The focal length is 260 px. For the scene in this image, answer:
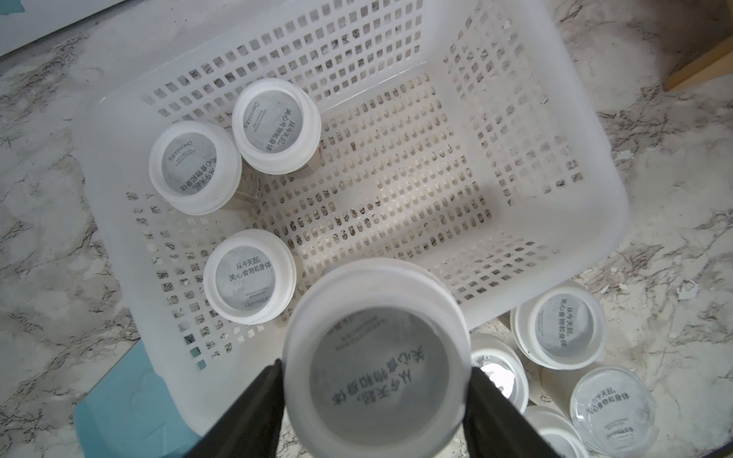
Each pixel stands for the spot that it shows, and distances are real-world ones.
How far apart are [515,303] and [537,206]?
88 millimetres

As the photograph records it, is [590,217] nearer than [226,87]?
Yes

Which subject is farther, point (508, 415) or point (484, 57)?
point (484, 57)

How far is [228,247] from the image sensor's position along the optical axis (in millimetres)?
196

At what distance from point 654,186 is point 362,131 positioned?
33.0 centimetres

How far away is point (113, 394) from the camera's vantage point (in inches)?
11.04

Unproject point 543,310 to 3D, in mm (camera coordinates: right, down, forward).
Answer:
(144, 60, 213)

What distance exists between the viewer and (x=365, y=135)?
0.938 feet

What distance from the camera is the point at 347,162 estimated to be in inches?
11.22

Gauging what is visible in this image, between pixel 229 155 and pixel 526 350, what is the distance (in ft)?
0.937

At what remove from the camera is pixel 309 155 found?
21.4 centimetres

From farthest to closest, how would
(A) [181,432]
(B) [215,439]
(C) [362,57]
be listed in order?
(A) [181,432] → (C) [362,57] → (B) [215,439]

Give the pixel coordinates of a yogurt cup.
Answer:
(376,369)

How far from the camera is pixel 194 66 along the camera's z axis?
198mm

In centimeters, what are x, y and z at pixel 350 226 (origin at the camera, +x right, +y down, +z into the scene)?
(-2.2, -0.7, 28.2)

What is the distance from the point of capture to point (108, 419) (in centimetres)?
27.8

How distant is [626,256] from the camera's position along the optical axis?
0.926 feet
